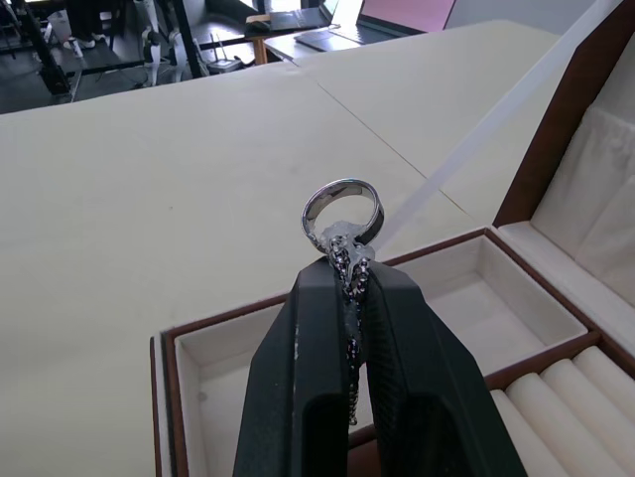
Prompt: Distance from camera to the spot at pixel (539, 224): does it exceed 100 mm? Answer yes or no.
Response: Yes

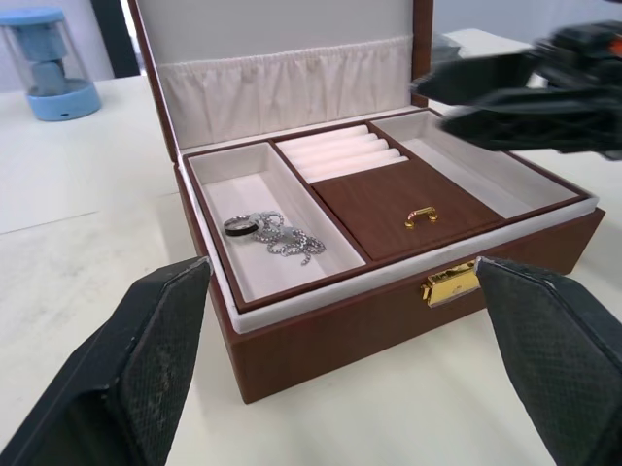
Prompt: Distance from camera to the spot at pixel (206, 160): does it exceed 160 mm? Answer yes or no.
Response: Yes

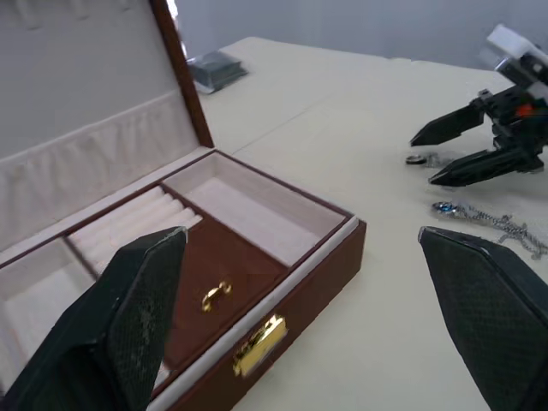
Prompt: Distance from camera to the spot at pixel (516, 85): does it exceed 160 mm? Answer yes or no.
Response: Yes

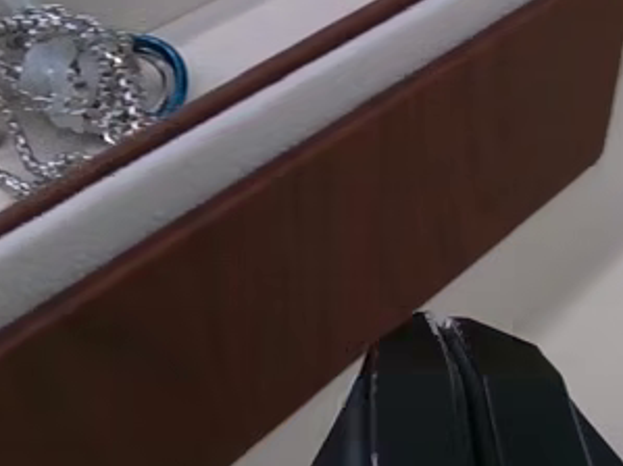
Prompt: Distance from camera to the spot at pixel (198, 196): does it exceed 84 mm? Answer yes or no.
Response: Yes

